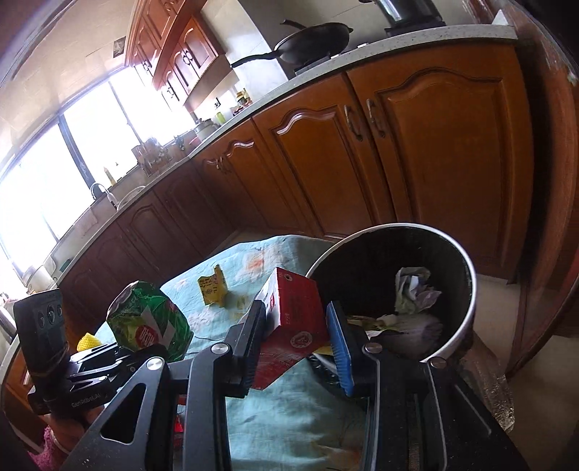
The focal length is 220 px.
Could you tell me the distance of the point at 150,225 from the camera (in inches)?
53.87

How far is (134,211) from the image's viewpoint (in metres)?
1.278

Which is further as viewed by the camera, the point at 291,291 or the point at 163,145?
the point at 163,145

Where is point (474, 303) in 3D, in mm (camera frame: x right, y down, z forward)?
(162, 49, 147)

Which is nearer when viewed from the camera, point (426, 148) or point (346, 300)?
point (346, 300)

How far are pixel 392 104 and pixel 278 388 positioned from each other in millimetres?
627

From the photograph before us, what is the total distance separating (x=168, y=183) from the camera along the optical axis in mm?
1397

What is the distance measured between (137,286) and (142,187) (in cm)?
187.5

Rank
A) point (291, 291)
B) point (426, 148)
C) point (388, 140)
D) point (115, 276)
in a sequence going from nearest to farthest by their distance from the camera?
point (291, 291) → point (426, 148) → point (388, 140) → point (115, 276)

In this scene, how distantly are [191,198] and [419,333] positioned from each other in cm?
166.2

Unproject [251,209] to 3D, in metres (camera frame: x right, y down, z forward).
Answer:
(-0.271, -0.244, 1.386)

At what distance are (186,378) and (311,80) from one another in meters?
0.704

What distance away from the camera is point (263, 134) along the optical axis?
0.821 metres

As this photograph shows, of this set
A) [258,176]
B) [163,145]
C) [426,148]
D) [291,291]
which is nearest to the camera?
[291,291]

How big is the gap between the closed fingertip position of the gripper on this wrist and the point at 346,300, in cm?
19.8

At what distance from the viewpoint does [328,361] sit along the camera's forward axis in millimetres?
193

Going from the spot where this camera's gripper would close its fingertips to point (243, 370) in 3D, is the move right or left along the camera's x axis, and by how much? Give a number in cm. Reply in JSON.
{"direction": "left", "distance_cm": 1.9}

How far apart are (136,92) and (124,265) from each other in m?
1.856

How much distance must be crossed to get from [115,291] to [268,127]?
1.536 m

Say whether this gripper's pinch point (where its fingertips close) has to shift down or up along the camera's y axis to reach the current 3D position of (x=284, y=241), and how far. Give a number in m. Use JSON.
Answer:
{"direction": "up", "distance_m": 0.049}

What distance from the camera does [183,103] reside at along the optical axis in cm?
145.4

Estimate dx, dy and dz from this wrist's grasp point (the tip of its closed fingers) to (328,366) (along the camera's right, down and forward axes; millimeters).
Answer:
(33, 80, 67)

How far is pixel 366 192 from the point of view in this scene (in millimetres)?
715

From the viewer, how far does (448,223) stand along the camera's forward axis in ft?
1.891

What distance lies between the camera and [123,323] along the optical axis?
0.136 meters

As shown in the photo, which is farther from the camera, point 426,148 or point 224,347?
point 426,148

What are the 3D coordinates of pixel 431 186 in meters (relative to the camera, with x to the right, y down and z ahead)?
(0.394, -0.180, 0.539)
